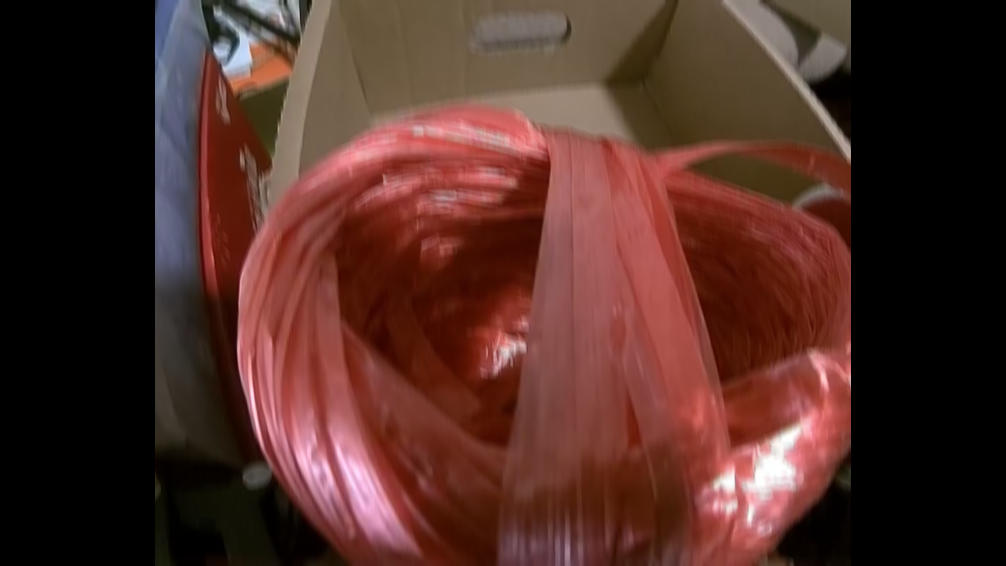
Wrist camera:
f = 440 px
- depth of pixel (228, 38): 0.36 m
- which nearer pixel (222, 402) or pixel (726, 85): pixel (222, 402)
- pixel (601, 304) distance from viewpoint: 0.05 m
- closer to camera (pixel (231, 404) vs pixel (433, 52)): pixel (231, 404)
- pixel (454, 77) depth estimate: 0.28 m
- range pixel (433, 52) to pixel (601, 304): 0.26 m
